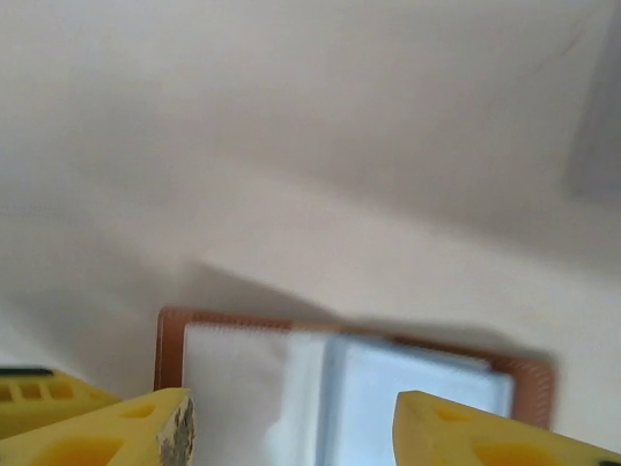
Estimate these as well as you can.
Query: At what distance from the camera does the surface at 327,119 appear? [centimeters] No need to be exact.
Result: 20cm from the camera.
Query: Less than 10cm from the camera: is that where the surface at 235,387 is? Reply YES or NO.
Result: NO
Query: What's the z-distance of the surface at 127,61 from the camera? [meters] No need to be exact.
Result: Approximately 0.24m.
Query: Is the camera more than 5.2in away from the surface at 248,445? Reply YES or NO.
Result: YES
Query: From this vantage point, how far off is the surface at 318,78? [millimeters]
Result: Looks like 198mm.
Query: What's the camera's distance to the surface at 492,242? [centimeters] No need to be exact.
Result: I'd estimate 17cm.
